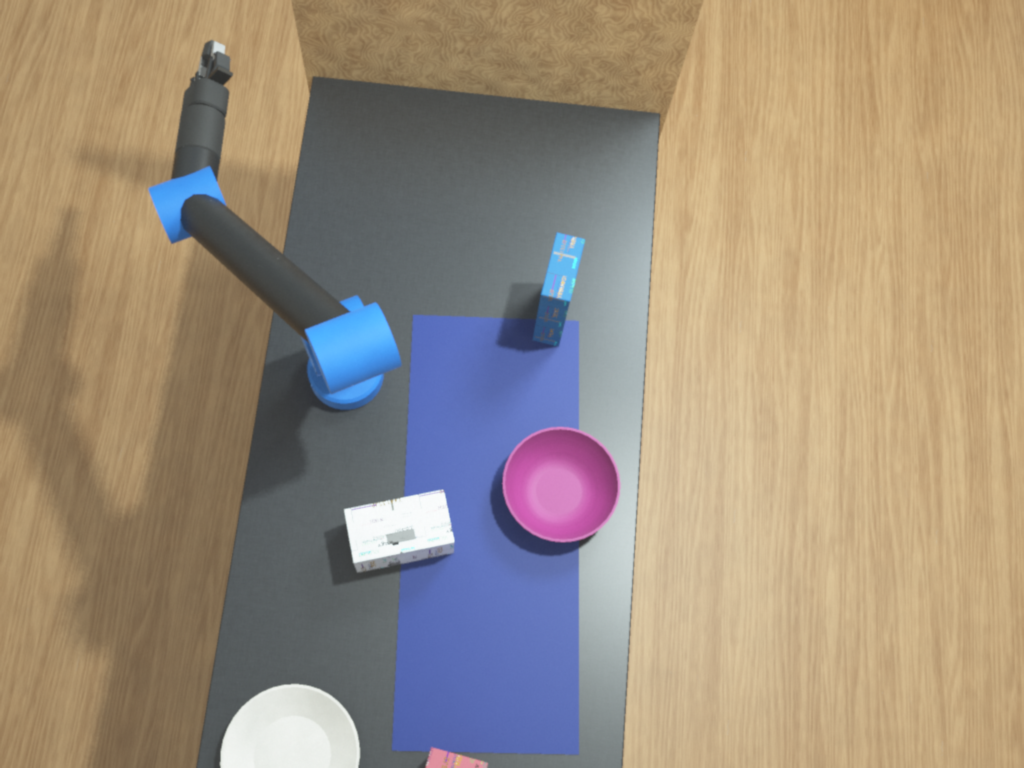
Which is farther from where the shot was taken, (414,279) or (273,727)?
(414,279)

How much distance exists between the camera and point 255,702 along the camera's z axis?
1.466 meters

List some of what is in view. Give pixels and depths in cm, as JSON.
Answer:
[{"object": "bowl", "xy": [561, 484], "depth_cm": 159.1}]

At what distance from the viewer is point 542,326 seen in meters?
1.604

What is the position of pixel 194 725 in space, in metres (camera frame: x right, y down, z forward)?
(-0.551, 0.593, 2.092)

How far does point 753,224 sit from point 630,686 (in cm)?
96.3

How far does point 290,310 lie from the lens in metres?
1.344

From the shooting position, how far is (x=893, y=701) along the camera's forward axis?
85.26 inches

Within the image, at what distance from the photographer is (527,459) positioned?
1.585m

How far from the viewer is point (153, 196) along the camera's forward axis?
4.942ft

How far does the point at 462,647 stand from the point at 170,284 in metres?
1.159

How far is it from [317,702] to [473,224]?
2.250 feet

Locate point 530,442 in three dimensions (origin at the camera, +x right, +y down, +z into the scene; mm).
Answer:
(24, 76, 1575)

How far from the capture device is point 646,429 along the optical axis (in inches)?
90.90

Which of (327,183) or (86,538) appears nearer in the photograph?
(327,183)

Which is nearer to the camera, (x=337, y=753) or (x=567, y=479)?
(x=337, y=753)

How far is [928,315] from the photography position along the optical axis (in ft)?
7.929

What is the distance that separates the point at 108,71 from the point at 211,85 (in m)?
1.042
